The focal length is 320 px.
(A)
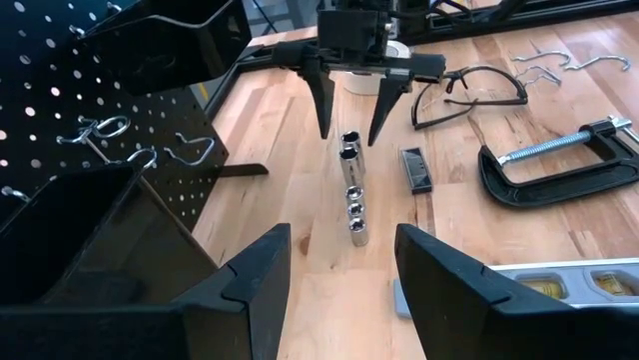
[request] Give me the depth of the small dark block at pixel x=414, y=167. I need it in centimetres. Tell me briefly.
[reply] 38 centimeters or so.
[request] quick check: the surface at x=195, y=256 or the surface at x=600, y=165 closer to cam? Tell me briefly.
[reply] The nearer one is the surface at x=195, y=256.
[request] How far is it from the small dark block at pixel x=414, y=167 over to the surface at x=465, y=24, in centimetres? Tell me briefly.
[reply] Best guess: 36 centimeters.
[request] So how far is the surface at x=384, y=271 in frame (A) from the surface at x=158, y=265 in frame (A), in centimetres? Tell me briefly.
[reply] Straight line: 20 centimeters.
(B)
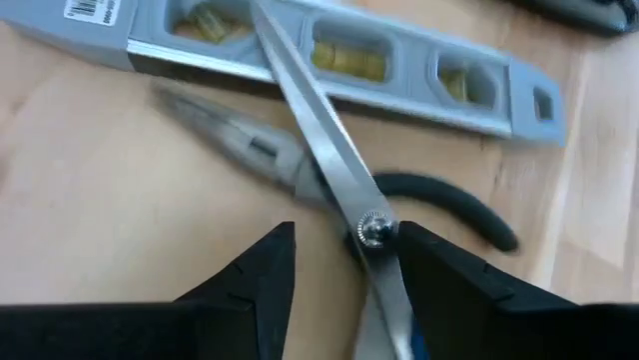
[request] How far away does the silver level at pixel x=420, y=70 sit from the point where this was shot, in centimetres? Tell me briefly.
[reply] 14 centimeters or so.
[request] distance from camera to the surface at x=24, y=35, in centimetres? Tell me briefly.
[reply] The surface at x=24, y=35 sits about 11 centimeters away.
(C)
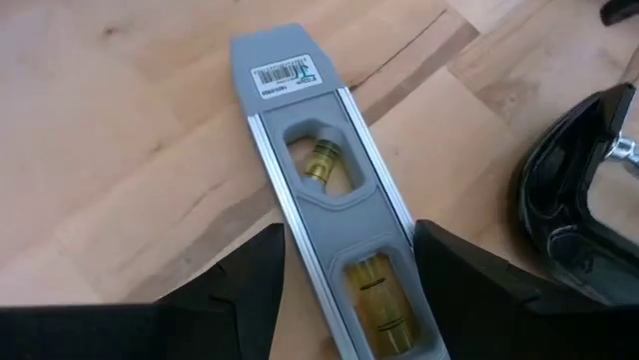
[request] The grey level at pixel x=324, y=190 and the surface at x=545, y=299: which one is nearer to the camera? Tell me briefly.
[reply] Going with the surface at x=545, y=299.
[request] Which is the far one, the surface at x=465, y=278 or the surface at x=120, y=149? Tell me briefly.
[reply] The surface at x=120, y=149 is the farther one.
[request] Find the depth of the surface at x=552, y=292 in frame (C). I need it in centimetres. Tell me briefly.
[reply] Somewhere near 6 centimeters.
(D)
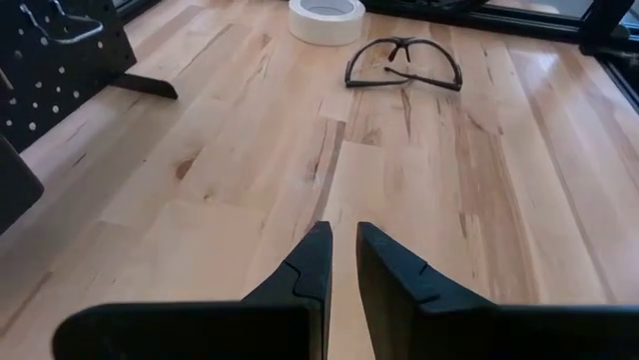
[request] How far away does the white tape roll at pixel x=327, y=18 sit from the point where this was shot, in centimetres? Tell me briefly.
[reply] Close to 45 centimeters.
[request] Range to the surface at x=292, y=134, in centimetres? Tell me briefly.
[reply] It's 34 centimeters away.
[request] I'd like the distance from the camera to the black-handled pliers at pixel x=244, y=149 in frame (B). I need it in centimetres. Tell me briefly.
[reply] Close to 11 centimeters.
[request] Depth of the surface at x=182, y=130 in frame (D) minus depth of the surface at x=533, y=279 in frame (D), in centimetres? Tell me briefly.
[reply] Close to 9 centimeters.
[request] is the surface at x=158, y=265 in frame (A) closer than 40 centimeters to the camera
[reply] yes
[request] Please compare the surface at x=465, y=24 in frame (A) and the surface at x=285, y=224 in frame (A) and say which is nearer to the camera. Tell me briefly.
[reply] It looks like the surface at x=285, y=224 in frame (A) is nearer.
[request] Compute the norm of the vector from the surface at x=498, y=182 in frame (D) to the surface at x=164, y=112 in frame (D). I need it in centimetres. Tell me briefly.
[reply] I'd say 35 centimeters.
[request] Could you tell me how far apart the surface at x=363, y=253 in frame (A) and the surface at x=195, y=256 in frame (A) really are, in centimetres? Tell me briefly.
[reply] That's roughly 16 centimeters.
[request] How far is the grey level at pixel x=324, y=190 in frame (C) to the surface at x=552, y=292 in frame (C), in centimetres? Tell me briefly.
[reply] Close to 6 centimeters.
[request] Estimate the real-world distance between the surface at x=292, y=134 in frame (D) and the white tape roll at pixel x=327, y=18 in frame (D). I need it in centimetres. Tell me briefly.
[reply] My estimate is 22 centimeters.
